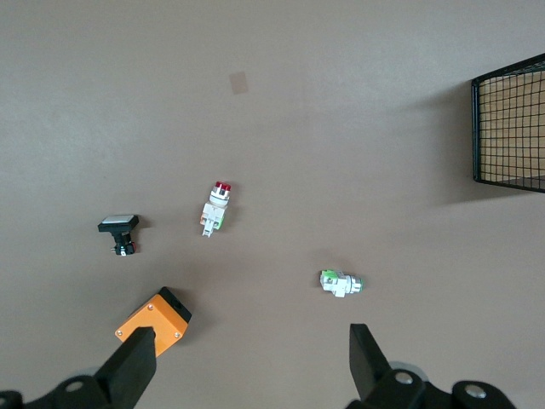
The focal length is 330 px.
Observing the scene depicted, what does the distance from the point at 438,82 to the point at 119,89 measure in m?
0.474

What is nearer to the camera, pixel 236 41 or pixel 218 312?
pixel 236 41

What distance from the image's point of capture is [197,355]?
570 mm

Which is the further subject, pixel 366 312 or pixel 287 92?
pixel 366 312

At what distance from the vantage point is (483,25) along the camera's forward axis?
475 mm

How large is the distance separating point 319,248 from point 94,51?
449 mm

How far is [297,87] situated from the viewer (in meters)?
0.489

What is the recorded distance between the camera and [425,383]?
106 mm

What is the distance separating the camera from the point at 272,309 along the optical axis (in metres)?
0.555

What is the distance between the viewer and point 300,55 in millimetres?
481

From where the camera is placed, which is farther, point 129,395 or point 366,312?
point 366,312

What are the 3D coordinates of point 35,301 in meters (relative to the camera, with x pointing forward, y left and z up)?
(0.548, 0.402, -0.156)

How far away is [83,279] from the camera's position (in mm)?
542

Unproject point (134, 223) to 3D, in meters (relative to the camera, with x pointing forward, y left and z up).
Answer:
(0.507, 0.216, -0.024)

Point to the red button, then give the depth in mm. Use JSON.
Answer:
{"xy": [216, 207], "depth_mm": 492}

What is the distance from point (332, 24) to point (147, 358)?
0.487 metres

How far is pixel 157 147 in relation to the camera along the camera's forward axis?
0.503m

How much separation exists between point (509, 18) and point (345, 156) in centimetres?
30.4
